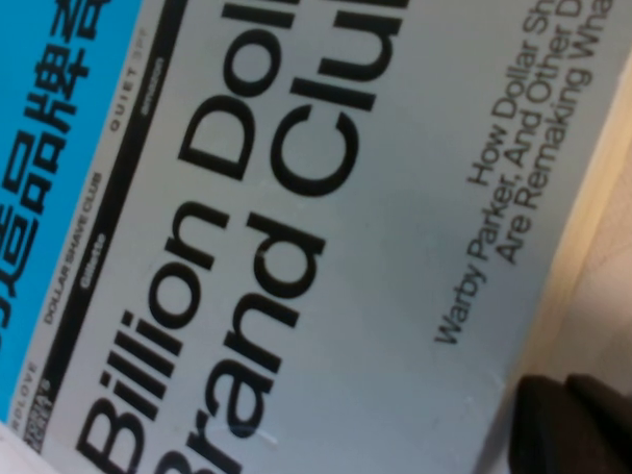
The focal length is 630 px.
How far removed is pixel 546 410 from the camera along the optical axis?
0.328 feet

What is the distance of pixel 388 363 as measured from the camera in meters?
0.115

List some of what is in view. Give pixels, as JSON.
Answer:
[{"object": "grey cover", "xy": [292, 250]}]

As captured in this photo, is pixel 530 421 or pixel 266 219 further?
pixel 266 219

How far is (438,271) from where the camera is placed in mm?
112

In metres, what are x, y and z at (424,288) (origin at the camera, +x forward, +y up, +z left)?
(0.113, -0.009, -0.019)

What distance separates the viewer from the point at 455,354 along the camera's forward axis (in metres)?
0.110

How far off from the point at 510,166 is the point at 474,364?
3.4 cm

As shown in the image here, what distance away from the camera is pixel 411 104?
11.7 cm

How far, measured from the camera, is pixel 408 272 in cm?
11.5

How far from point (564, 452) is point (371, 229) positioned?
0.050m

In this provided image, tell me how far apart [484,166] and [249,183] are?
49 millimetres

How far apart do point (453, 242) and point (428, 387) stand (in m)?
0.026

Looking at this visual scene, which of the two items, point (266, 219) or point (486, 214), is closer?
point (486, 214)

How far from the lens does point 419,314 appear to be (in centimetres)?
11.3

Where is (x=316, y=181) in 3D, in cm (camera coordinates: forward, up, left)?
(12.5, 1.1, 0.0)

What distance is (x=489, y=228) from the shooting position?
109 millimetres
